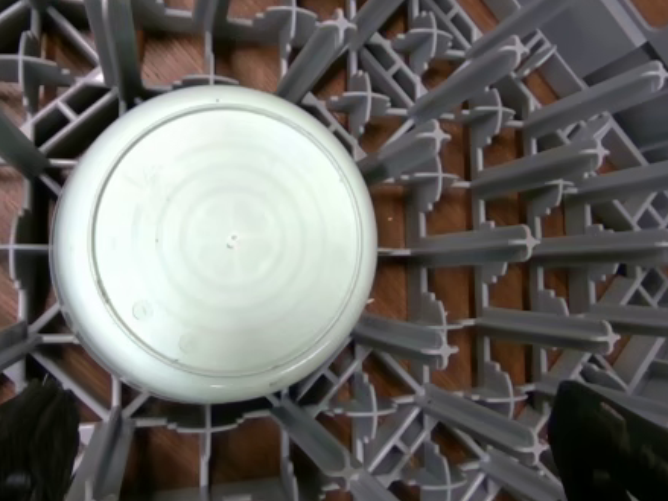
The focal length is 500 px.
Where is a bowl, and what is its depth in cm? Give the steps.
Position in the image: (215, 244)
Opposite edges: (54, 245), (376, 245)
Apparent size = 376 - 54 = 322 px
Physical size ≈ 9.6 cm
Depth = focal length × physical size / apparent size = 500 × 9.6 / 322 = 14.9 cm
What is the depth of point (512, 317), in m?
0.24
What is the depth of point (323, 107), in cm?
24.7
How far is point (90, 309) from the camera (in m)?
0.14
